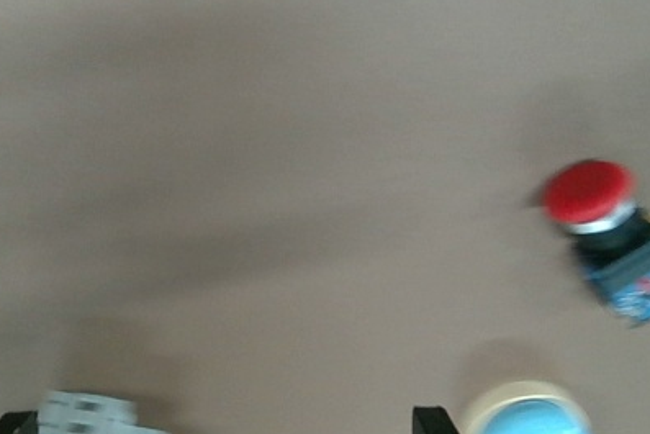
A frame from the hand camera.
To spot the red-capped emergency stop button at (593,190) near the end of an edge-to-edge sweep of the photo, should the sweep begin at the left or right edge? Answer: Left
If an object sitting exactly at the photo's centre swapped places with the translucent blue dome-shaped bell, which way would the translucent blue dome-shaped bell move, right or left? Answer: Left
Would a gripper nudging the translucent blue dome-shaped bell straight to the image's vertical midline push it right or left? Answer: Left
